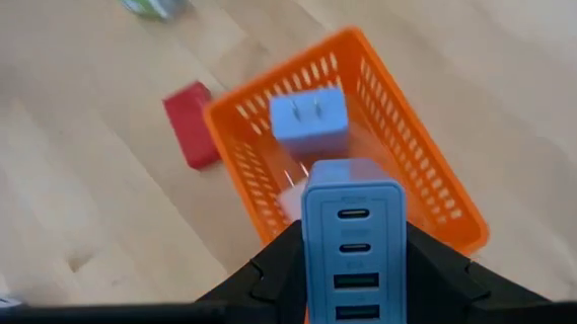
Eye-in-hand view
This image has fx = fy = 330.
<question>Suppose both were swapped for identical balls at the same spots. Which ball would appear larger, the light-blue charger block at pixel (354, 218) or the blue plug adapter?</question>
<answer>the light-blue charger block</answer>
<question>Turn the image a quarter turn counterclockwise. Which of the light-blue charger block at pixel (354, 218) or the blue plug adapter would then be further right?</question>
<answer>the light-blue charger block</answer>
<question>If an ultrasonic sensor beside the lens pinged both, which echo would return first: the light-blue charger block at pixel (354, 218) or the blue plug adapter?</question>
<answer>the light-blue charger block</answer>
